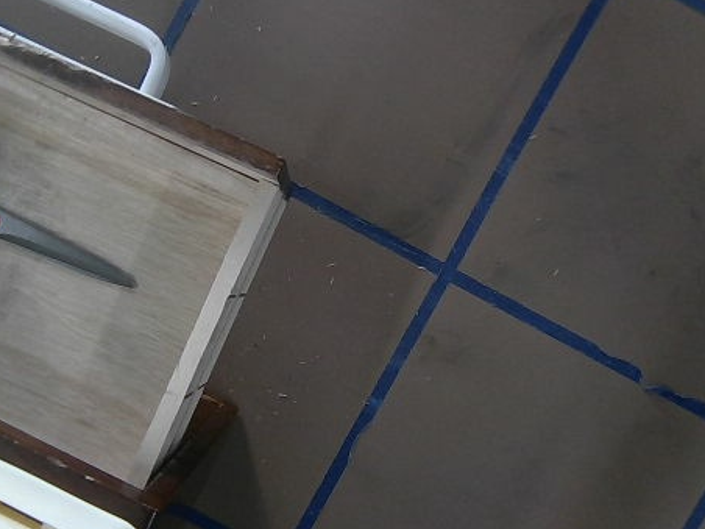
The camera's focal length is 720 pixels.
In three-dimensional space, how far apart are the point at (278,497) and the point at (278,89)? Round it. around 29 centimetres
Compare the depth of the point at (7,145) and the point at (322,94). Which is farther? the point at (322,94)
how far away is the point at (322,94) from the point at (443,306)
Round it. around 17 centimetres
